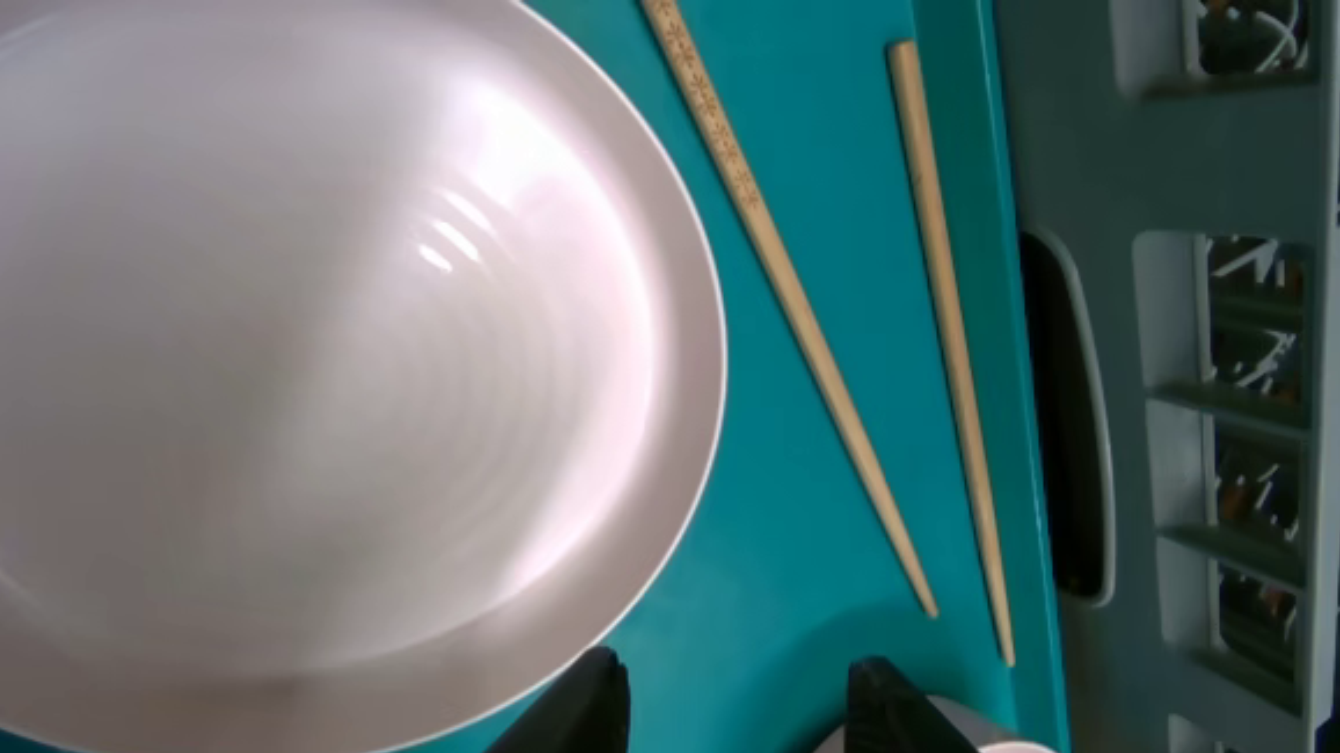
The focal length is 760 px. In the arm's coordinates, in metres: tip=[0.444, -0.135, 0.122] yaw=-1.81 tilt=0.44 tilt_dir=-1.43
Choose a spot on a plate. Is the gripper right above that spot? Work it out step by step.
Plate: pixel (362, 337)
Going straight down, the gripper lands at: (553, 421)
Gap right in the image ≈ -0.043 m
Gap up in the image ≈ 0.025 m
Image right, in the arm's axes = (cos(yaw), sin(yaw)) = (cos(-1.81), sin(-1.81)) = (-0.237, -0.972)
Image up, in the arm's axes = (-sin(yaw), cos(yaw)) = (0.972, -0.237)
Move = gap right * image right + gap up * image up = -0.043 * (-0.237, -0.972) + 0.025 * (0.972, -0.237) = (0.034, 0.036) m
Target = tip + move = (0.444, -0.135) + (0.034, 0.036) = (0.478, -0.099) m
Length of the move = sqrt(0.034^2 + 0.036^2) = 0.050 m
Lined up (within 0.02 m)? 0.050 >= 0.02, so no
